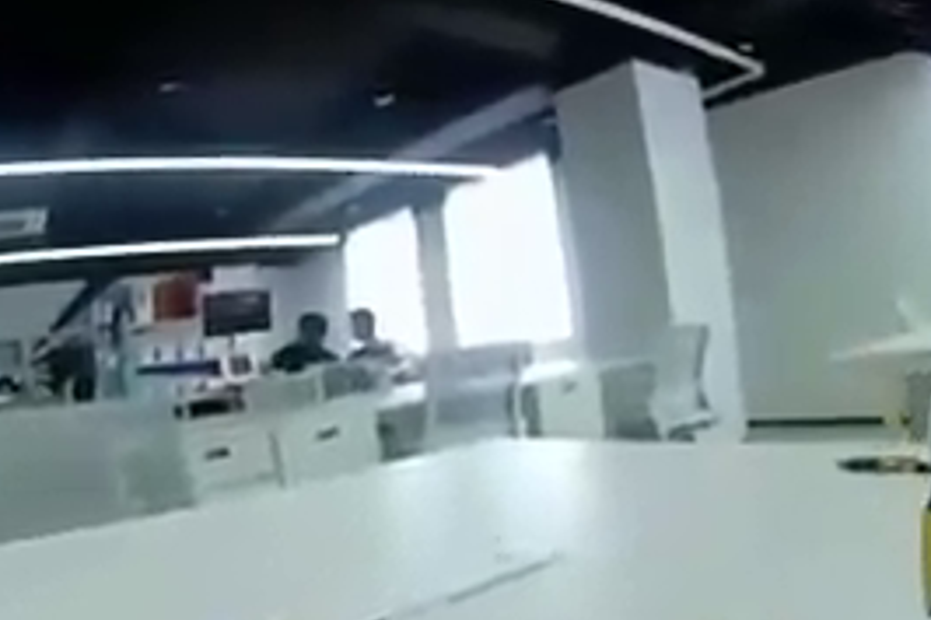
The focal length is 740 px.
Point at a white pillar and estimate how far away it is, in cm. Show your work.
Position in the image: (645, 222)
Edges: (573, 266), (725, 244)
Apparent size = √((725 - 573)² + (266 - 244)²) = 154 px
Actual size ≈ 92.1 cm
Distance = focal length · actual size / apparent size = 740 · 92.1 / 154 = 442.6 cm
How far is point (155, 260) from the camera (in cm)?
522.1
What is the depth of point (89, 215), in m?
5.034
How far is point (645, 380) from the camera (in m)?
3.497
